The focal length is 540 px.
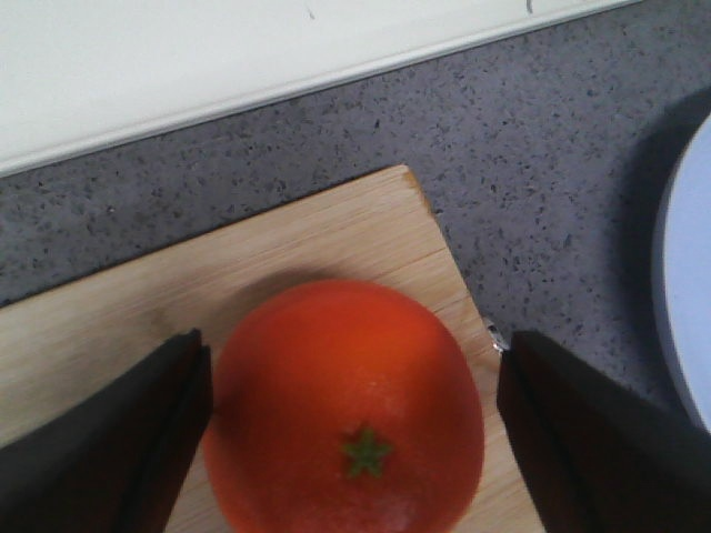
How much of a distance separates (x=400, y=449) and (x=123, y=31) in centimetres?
17.3

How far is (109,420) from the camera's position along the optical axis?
77mm

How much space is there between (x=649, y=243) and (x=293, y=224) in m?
0.153

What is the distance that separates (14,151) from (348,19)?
0.127 m

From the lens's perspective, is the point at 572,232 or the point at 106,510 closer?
the point at 106,510

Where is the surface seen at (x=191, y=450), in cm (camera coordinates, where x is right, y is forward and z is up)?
(-3.1, 10.3, -3.9)

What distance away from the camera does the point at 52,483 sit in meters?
0.063

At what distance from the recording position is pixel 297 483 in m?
0.097

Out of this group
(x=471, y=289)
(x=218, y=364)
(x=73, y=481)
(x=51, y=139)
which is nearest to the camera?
(x=73, y=481)

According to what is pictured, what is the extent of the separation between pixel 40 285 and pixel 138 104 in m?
0.067

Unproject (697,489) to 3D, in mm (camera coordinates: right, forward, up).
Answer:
(39, 62, -28)

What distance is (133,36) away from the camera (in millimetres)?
195

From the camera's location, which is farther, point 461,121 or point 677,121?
point 677,121

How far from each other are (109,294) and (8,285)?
1.41 inches

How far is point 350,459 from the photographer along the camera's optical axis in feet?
0.317

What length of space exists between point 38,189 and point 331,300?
0.383ft

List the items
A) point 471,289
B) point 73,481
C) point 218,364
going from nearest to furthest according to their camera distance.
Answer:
point 73,481, point 218,364, point 471,289

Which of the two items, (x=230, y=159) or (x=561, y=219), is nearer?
(x=230, y=159)

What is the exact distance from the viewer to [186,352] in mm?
103

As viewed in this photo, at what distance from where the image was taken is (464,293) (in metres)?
0.189

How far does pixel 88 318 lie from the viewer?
160 millimetres

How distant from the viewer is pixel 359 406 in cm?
10.0

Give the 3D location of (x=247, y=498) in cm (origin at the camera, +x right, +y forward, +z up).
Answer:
(-2.0, 10.2, -4.7)
